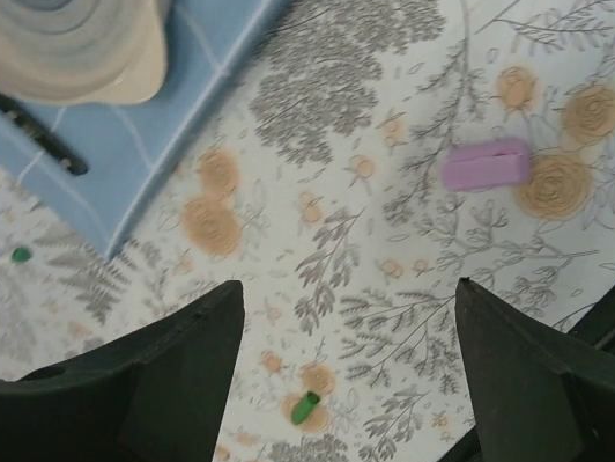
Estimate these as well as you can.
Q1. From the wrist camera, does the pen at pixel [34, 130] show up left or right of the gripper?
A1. left

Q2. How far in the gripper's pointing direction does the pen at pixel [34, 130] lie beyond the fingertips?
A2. around 6.7 inches

